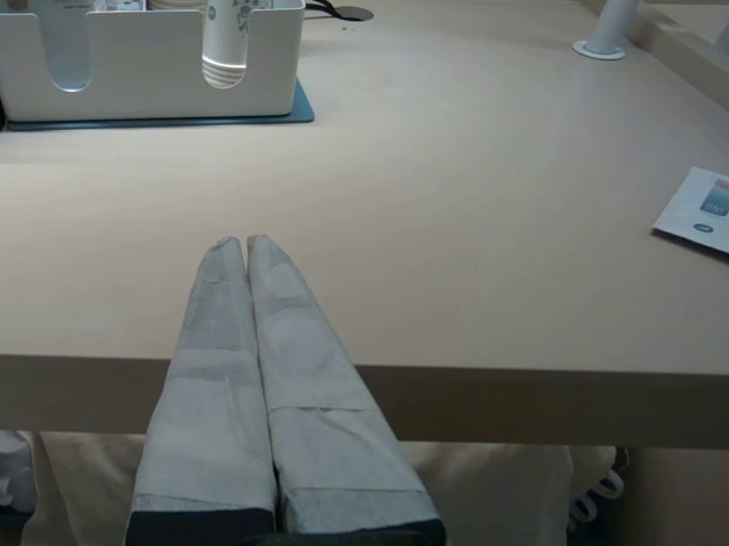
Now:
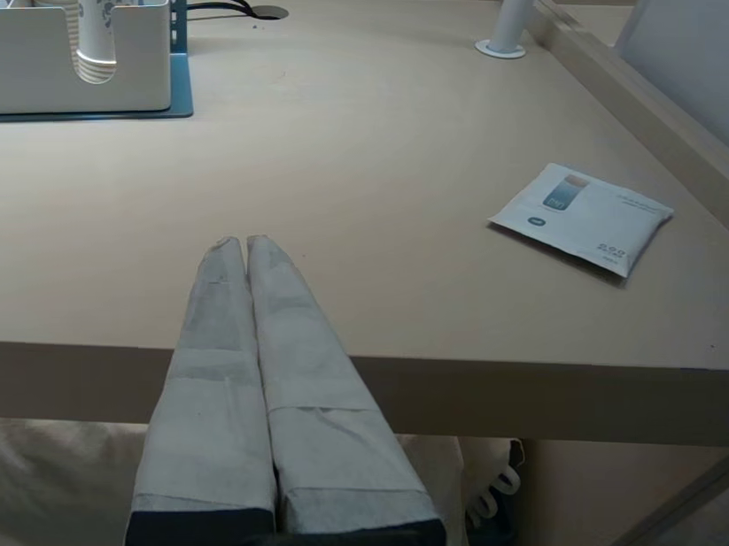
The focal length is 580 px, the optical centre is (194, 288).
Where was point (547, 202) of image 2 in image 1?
[705, 208]
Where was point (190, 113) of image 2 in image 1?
[310, 118]
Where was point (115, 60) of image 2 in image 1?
[245, 64]
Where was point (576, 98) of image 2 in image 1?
[691, 100]
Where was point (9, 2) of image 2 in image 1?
[140, 4]
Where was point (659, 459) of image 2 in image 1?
out of view
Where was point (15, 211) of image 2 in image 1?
[165, 220]
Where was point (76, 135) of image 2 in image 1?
[202, 141]
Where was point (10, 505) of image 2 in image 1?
[103, 518]
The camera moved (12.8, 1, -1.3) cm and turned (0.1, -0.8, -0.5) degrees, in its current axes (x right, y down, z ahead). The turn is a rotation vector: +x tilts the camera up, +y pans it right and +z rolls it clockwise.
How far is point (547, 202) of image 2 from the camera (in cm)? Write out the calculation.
In image 1: (705, 208)
Lens distortion: too large to triangulate
Depth ≈ 46.7 cm
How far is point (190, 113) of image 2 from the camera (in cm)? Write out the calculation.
In image 1: (310, 118)
Lens distortion: small
Corrected for the turn = (310, 118) rotated by (-0.1, 0.8, 0.5) degrees = (320, 120)
Shift in x = 320 - 190 = 130 px
Pixels from centre = 320 - 194 = 126 px
Depth = (focal length * move right - pixels from centre * move ahead) / shift = (580 * 12.8 - 126 * (-1.3)) / 130 = (7424 - (-163.8)) / 130 = 7587.8 / 130 = 58.4 cm
